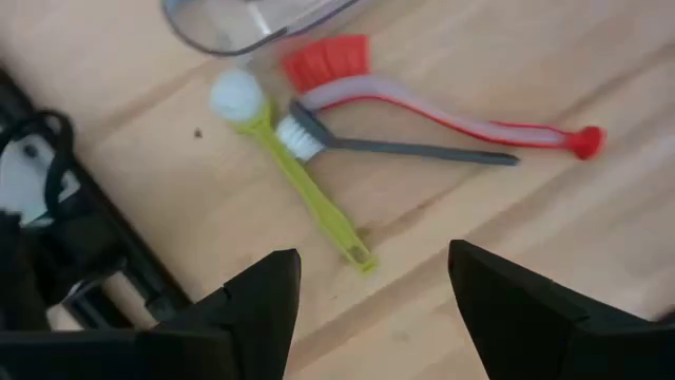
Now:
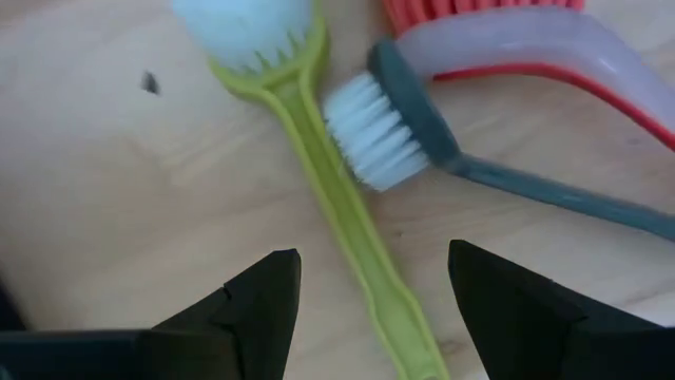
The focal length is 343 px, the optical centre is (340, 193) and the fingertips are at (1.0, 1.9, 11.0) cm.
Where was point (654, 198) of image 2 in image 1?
[436, 141]
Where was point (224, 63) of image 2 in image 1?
[230, 120]
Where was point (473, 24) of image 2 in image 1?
[329, 87]
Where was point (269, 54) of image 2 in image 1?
[249, 114]
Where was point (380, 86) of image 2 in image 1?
[295, 118]
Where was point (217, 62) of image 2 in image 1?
[227, 120]
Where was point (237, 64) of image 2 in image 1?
[236, 120]
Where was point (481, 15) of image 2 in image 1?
[333, 81]
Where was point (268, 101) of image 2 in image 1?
[253, 133]
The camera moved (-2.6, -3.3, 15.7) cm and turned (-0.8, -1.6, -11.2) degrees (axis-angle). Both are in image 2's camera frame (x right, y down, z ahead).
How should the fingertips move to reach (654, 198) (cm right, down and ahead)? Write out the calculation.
Same point in image 1: (436, 141)
Lens distortion: small
Without the rotation = (436, 141) rotated by (0.8, 1.6, 11.2) degrees = (455, 156)
Parallax in x = 455 - 654 = -199 px
Pixels from centre = 455 - 340 = 115 px
Depth = (focal length * move right - pixels from centre * move ahead) / parallax = (343 * (-2.6) - 115 * 15.7) / (-199) = (-891.8 - 1805.5) / (-199) = -2697.3 / (-199) = 13.6 cm
Right of the camera = (x - centre x) * depth / focal length = (654 - 340) * 13.6 / 343 = 12.5 cm
Down from the camera = (y - centre y) * depth / focal length = (198 - 193) * 13.6 / 343 = 0.2 cm
Offset = (right, down, depth) - fingertips = (12.5, 0.2, 13.6) - (1.0, 1.9, 11.0) = (11.5, -1.7, 2.6) cm
Between the fingers? no
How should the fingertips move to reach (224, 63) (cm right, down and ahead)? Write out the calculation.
Same point in image 1: (230, 120)
Lens distortion: small
Without the rotation = (230, 120) rotated by (0.8, 1.6, 11.2) degrees = (257, 97)
Parallax in y = 97 - 63 = 34 px
Pixels from centre = 97 - 193 = -96 px
Depth = (focal length * move down - pixels from centre * move ahead) / parallax = (343 * (-3.3) - (-96) * 15.7) / 34 = (-1131.9 - (-1507.2)) / 34 = 375.3 / 34 = 11.0 cm
Right of the camera = (x - centre x) * depth / focal length = (224 - 340) * 11.0 / 343 = -3.7 cm
Down from the camera = (y - centre y) * depth / focal length = (63 - 193) * 11.0 / 343 = -4.2 cm
Offset = (right, down, depth) - fingertips = (-3.7, -4.2, 11.0) - (1.0, 1.9, 11.0) = (-4.7, -6.1, 0.0) cm
Between the fingers? no
